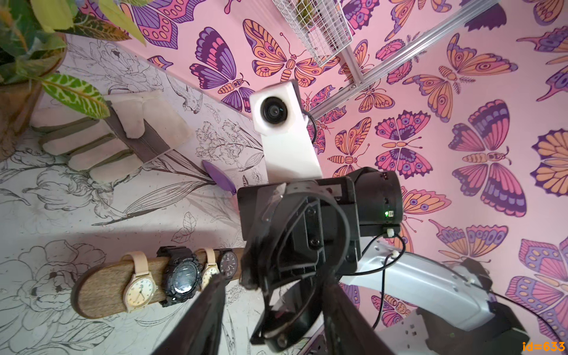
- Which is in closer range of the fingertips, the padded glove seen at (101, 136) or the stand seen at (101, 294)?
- The stand.
